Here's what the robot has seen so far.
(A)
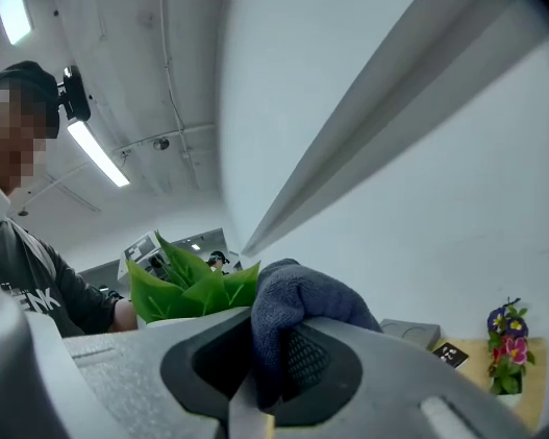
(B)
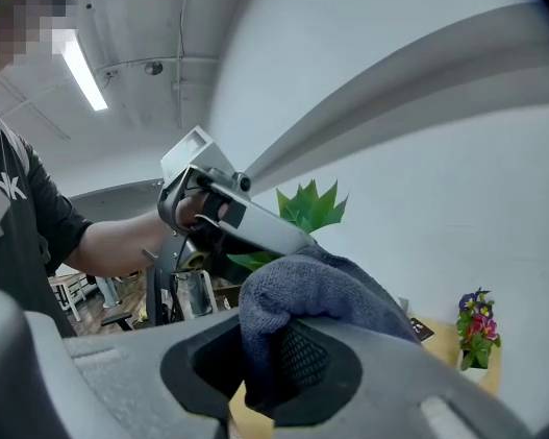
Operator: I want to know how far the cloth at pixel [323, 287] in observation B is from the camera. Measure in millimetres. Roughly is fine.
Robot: 80 mm
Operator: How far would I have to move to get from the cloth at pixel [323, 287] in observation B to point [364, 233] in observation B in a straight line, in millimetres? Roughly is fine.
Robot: 597 mm
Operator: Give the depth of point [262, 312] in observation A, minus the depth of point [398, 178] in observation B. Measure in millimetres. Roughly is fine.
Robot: -358 mm
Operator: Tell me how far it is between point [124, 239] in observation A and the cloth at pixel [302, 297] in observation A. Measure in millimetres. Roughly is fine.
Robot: 3865 mm
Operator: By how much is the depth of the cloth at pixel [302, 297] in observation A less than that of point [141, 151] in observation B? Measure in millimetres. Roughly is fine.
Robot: 2156 mm
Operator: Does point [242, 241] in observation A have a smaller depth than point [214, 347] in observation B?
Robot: no
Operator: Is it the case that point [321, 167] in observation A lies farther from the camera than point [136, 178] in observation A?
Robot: no
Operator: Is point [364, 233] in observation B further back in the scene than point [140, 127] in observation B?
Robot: no
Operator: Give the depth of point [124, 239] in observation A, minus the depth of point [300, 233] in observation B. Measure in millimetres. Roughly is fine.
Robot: 2291 mm
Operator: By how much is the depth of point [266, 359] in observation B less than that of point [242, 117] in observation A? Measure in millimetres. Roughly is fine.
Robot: 870 mm
